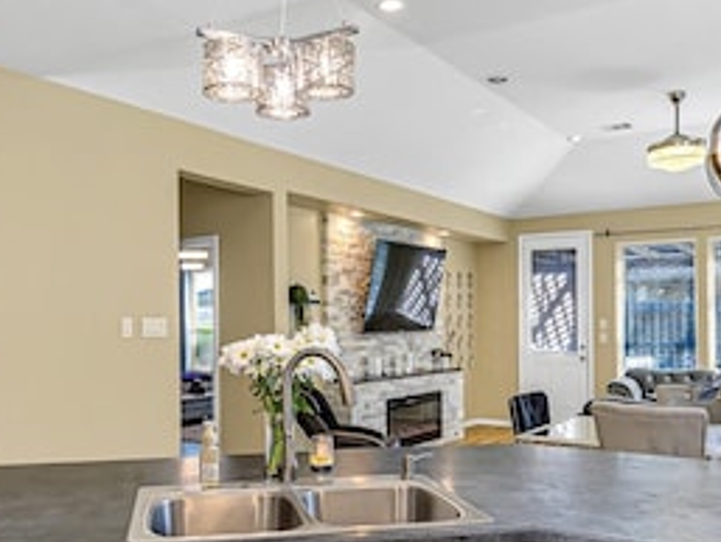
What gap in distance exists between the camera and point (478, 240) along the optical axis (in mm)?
9773

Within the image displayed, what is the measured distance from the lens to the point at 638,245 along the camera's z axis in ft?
30.7

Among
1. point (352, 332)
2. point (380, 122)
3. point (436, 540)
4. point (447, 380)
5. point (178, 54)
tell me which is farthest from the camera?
point (447, 380)

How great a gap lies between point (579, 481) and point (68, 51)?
2.96 m

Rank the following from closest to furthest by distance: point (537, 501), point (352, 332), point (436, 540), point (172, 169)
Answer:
point (436, 540) < point (537, 501) < point (172, 169) < point (352, 332)

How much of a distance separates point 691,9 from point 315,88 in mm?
2867

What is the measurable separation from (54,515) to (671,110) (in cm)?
617

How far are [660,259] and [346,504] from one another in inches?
317

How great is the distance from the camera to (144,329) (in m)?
4.39

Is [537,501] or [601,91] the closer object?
[537,501]

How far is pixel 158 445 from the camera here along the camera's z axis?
440 centimetres

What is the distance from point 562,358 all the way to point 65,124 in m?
6.90

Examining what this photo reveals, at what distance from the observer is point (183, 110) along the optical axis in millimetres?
4769

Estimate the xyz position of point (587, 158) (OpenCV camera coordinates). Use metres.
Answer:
(2.30, -1.10, 8.44)

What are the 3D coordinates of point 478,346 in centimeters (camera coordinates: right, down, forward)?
(145, 98, 996)

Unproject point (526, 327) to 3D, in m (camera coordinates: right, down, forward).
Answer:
(1.99, 0.72, 9.77)

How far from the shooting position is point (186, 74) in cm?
441

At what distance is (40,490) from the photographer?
1.91 metres

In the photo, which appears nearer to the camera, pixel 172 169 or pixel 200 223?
pixel 172 169

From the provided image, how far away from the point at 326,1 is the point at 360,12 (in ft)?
2.10

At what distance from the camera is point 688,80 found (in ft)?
19.3

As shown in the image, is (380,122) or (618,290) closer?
(380,122)

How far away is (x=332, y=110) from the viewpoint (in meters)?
5.61
